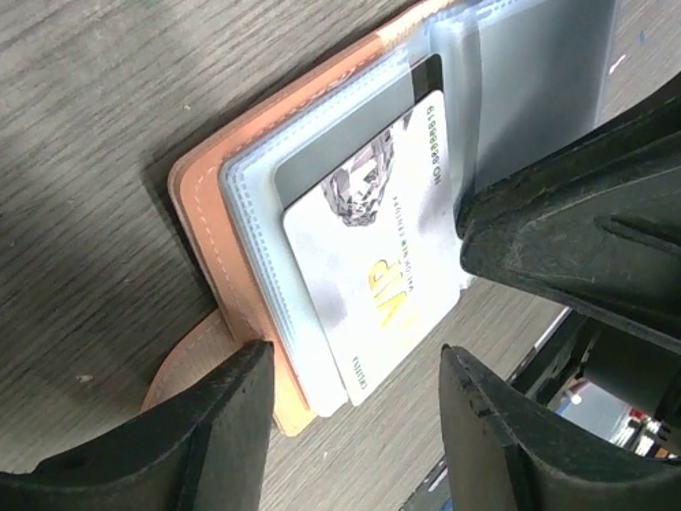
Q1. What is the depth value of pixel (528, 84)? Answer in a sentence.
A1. Pixel (528, 84) lies at roughly 6.7 inches from the camera.

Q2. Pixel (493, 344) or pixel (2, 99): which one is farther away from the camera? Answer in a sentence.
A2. In this photo, of pixel (493, 344) and pixel (2, 99), the more distant one is pixel (493, 344).

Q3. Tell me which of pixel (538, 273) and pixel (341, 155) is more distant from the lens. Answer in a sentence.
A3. For pixel (538, 273) versus pixel (341, 155), the deeper object is pixel (538, 273).

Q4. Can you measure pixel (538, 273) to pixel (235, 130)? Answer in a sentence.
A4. The distance from pixel (538, 273) to pixel (235, 130) is 3.5 inches.

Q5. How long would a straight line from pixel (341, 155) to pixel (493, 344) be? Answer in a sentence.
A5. The straight-line distance between pixel (341, 155) and pixel (493, 344) is 7.2 inches.

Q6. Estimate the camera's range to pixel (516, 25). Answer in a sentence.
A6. Pixel (516, 25) is at a depth of 6.0 inches.

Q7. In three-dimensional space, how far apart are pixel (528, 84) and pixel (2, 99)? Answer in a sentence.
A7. Pixel (2, 99) lies at a distance from pixel (528, 84) of about 5.3 inches.

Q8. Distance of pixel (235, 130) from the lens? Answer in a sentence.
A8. The scene depth at pixel (235, 130) is 4.4 inches.

